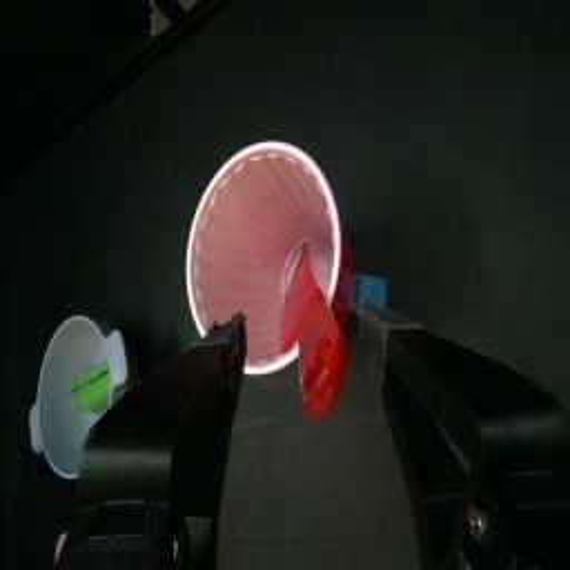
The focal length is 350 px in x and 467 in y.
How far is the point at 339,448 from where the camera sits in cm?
26.8

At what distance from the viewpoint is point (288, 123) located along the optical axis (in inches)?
12.61

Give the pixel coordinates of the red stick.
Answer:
[315, 335]

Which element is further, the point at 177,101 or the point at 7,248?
the point at 7,248

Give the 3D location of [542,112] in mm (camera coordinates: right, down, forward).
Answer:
(169, -85, 229)

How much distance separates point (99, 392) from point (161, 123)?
231 millimetres

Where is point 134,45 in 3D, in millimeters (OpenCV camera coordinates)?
(-175, -205, 398)

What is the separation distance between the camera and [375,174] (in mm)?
278

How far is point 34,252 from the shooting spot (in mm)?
497

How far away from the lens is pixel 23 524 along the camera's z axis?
0.437 metres

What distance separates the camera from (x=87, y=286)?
43.1 centimetres

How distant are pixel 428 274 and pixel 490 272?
39mm

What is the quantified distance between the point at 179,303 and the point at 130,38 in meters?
0.238

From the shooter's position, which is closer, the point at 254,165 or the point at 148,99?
the point at 254,165

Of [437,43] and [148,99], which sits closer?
[437,43]

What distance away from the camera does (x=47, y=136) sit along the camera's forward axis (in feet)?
1.570

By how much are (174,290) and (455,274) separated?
0.263 m

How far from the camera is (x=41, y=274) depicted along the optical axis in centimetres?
48.2
